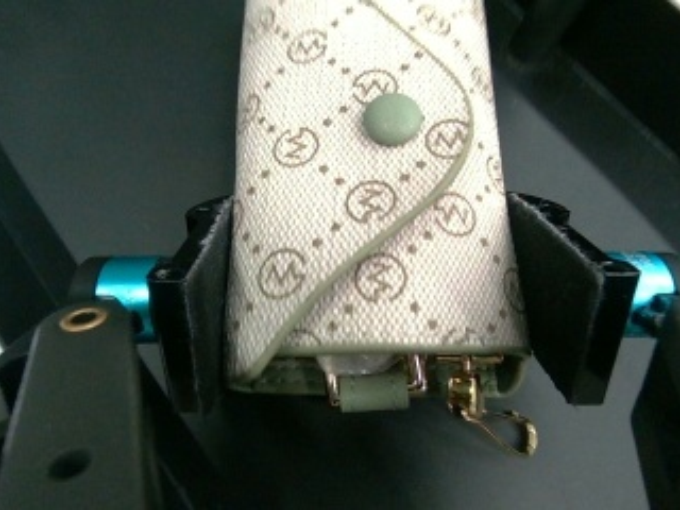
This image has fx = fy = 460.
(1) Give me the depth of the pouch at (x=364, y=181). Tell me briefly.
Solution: It's roughly 0.084 metres from the lens.
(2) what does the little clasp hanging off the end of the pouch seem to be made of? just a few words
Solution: shiny gold-coloured metal
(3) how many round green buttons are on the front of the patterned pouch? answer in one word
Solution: one
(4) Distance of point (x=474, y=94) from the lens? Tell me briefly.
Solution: About 0.093 metres.
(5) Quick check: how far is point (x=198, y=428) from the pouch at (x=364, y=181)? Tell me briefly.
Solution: About 0.061 metres.
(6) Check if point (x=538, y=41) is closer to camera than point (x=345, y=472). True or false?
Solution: False.
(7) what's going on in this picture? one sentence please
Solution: a gripper with black padded jaws is holding a cream pouch with a circular logo pattern and green trim over a dark surface.
